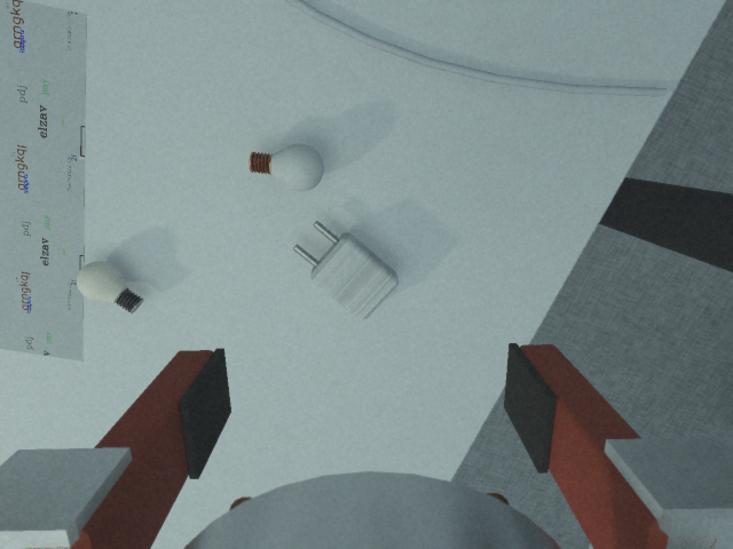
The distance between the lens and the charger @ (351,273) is 10.5 inches.
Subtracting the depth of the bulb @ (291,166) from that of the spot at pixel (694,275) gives 41.9 inches.
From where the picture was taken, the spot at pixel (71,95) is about 10.0 inches away.
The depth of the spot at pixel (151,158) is 10.4 inches.
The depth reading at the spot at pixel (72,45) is 9.7 inches.
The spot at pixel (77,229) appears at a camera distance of 10.9 inches.
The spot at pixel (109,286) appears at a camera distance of 10.5 inches.
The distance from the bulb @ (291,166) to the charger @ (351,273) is 2.8 inches.
